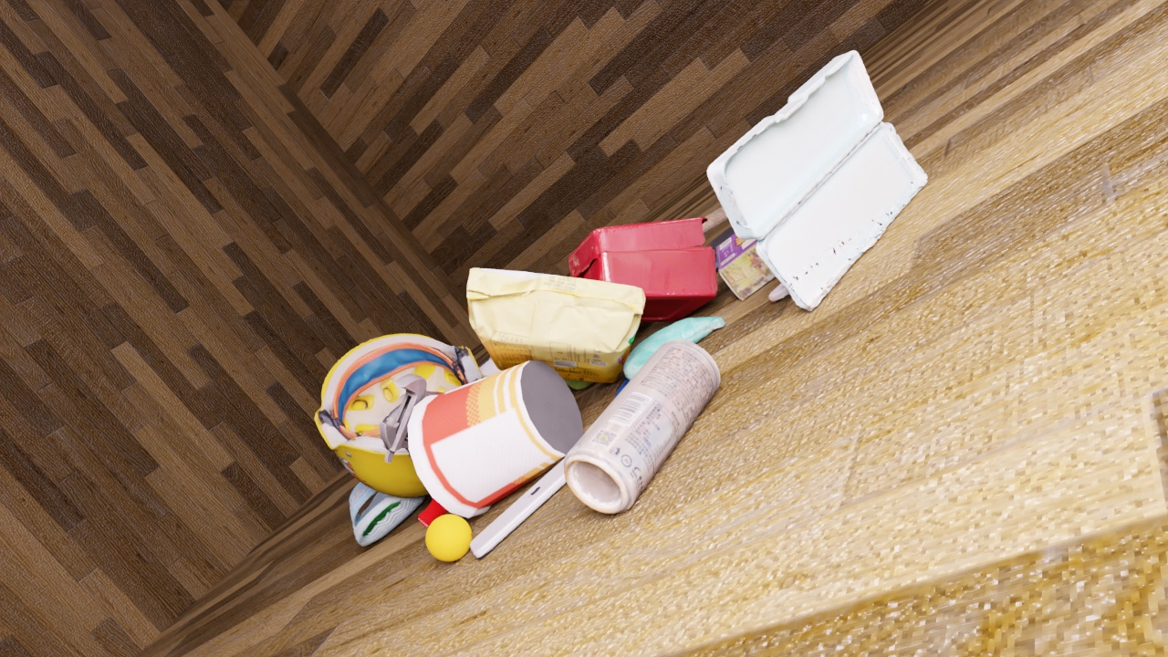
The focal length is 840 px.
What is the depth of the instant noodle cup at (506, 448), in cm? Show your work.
Endpoints: (415, 469), (579, 411)
Real size ≈ 16.4 cm
Size in pixels = √((579 - 415)² + (469 - 411)²) = 174 px
Depth = focal length × real size / size in pixels = 840 × 16.4 / 174 = 79.2 cm
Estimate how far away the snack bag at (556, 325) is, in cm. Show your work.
Endpoints: (467, 305), (638, 330)
Real size ≈ 17.1 cm
Size in pixels = √((638 - 467)² + (330 - 305)²) = 173 px
Depth = focal length × real size / size in pixels = 840 × 17.1 / 173 = 83.0 cm
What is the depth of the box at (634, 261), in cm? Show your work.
Endpoints: (569, 271), (717, 271)
Real size ≈ 15.6 cm
Size in pixels = 717 - 569 = 148 px
Depth = focal length × real size / size in pixels = 840 × 15.6 / 148 = 88.5 cm
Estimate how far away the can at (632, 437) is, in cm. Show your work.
Endpoints: (699, 346), (582, 503)
Real size ≈ 13.5 cm
Size in pixels = √((699 - 582)² + (503 - 346)²) = 196 px
Depth = focal length × real size / size in pixels = 840 × 13.5 / 196 = 57.9 cm
